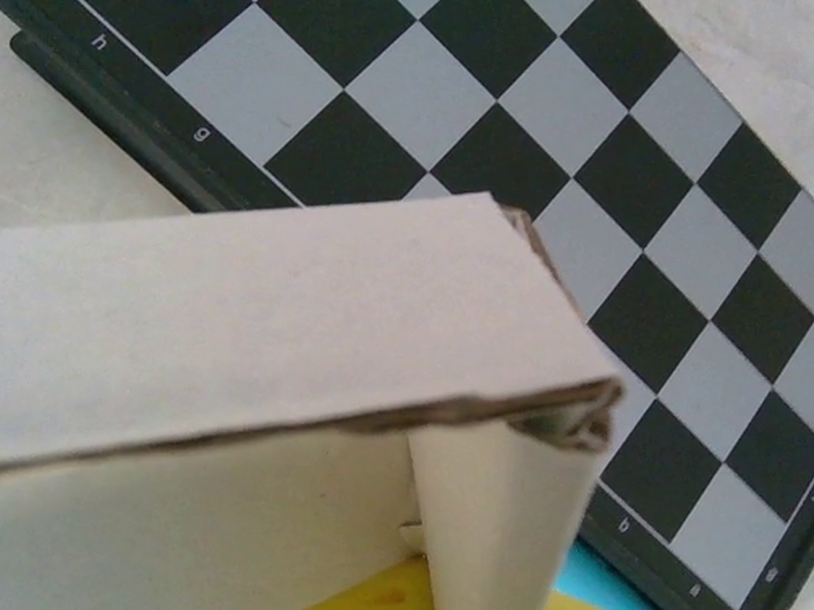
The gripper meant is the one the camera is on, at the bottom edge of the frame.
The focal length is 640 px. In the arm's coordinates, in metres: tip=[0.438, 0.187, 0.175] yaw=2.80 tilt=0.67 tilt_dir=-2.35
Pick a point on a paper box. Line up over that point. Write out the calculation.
Paper box: pixel (199, 415)
Where the gripper would land: (337, 519)
Error right in the image ~ -0.034 m
Error up in the image ~ 0.025 m
Image right, in the arm's axes = (cos(yaw), sin(yaw)) = (cos(2.80), sin(2.80)) = (-0.942, 0.335)
Image up, in the arm's axes = (-sin(yaw), cos(yaw)) = (-0.335, -0.942)
Move = error right * image right + error up * image up = -0.034 * (-0.942, 0.335) + 0.025 * (-0.335, -0.942) = (0.024, -0.035) m
New position = tip + move = (0.438, 0.187) + (0.024, -0.035) = (0.462, 0.152) m
Length of the move = sqrt(0.024**2 + (-0.035)**2) = 0.042 m
Lined up already (within 0.02 m)? 0.042 >= 0.02, so no
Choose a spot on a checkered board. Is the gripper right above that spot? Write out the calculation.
Checkered board: pixel (256, 86)
Where the gripper would land: (337, 519)
Error right in the image ~ -0.030 m
Error up in the image ~ 0.140 m
Image right, in the arm's axes = (cos(yaw), sin(yaw)) = (cos(2.80), sin(2.80)) = (-0.942, 0.335)
Image up, in the arm's axes = (-sin(yaw), cos(yaw)) = (-0.335, -0.942)
Move = error right * image right + error up * image up = -0.030 * (-0.942, 0.335) + 0.140 * (-0.335, -0.942) = (-0.019, -0.142) m
New position = tip + move = (0.438, 0.187) + (-0.019, -0.142) = (0.419, 0.045) m
Length of the move = sqrt((-0.019)**2 + (-0.142)**2) = 0.143 m
Lined up (within 0.02 m)? 0.143 >= 0.02, so no
